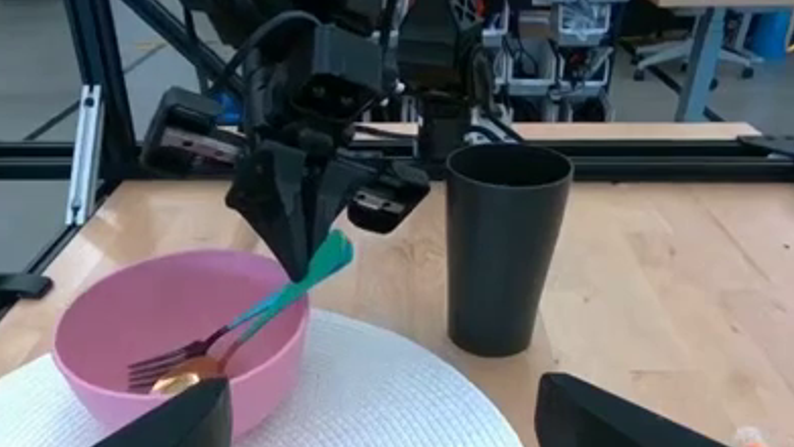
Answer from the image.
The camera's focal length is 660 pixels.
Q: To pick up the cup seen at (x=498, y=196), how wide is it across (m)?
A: ~0.066 meters
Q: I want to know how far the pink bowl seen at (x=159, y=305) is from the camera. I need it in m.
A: ~0.432 meters
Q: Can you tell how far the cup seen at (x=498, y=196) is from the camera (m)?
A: ~0.385 meters
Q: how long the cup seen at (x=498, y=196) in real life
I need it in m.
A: ~0.141 meters
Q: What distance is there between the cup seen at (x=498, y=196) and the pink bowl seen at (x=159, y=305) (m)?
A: ~0.225 meters
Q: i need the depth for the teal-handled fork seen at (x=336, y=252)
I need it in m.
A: ~0.387 meters
